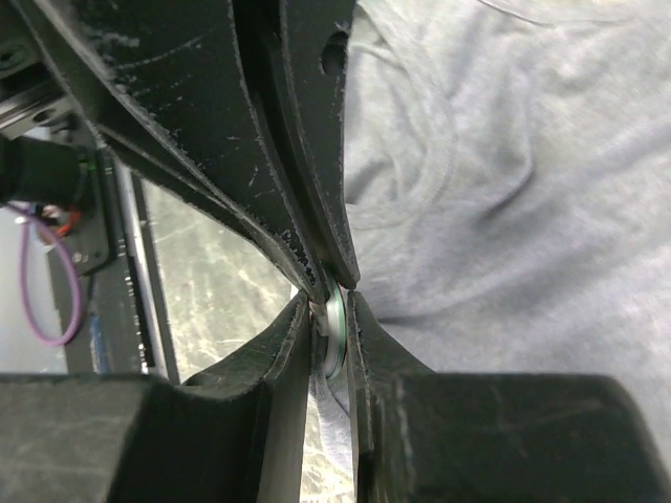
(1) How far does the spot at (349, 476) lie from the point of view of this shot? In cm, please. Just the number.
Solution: 26
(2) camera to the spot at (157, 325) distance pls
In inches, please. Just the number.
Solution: 14
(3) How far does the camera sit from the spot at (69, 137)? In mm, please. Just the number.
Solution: 422
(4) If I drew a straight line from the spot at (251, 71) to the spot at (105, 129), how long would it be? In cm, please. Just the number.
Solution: 5
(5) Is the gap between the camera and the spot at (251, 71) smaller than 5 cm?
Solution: no
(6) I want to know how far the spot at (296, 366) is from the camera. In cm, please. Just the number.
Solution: 9
